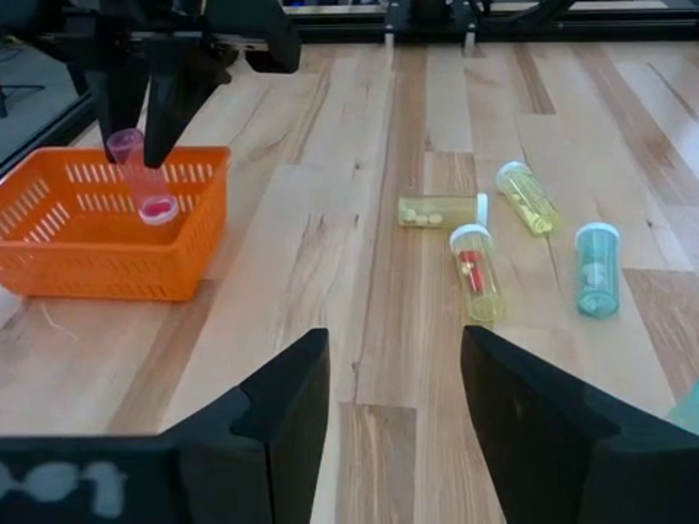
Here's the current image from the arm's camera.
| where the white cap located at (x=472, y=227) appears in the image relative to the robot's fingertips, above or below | above |
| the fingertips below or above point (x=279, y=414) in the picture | above |
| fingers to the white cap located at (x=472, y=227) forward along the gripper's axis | 7.9 in |
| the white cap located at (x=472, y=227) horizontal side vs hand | right |
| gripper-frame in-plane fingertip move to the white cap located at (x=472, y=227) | right: 2.5 in, then down: 1.0 in |
